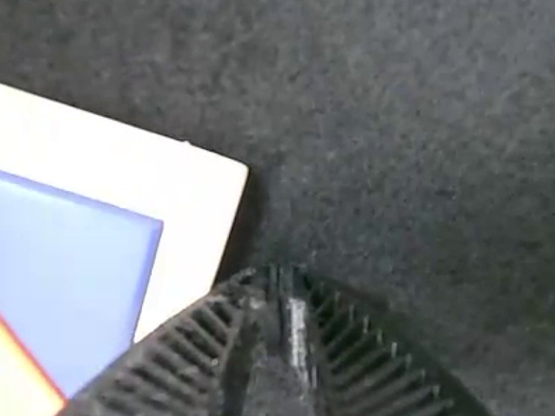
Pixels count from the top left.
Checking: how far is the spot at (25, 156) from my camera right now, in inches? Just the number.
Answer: 4.4
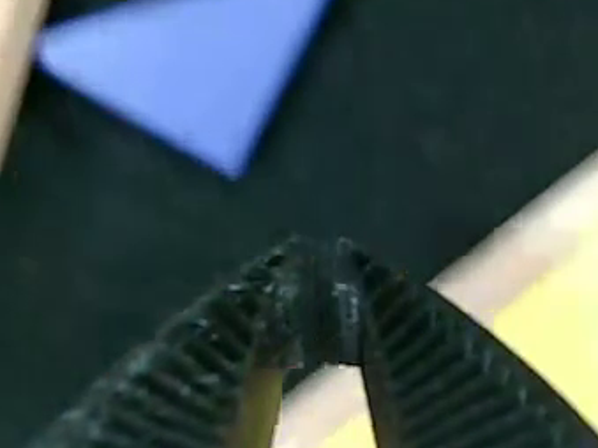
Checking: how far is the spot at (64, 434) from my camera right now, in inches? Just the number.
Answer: 3.7
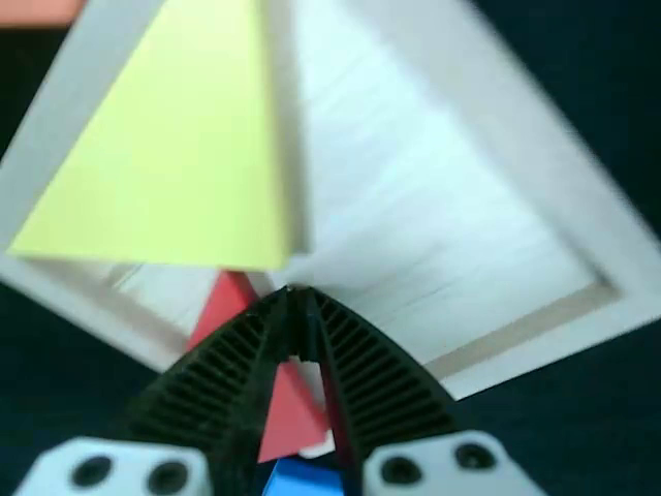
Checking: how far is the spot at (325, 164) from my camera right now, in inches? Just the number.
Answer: 3.8
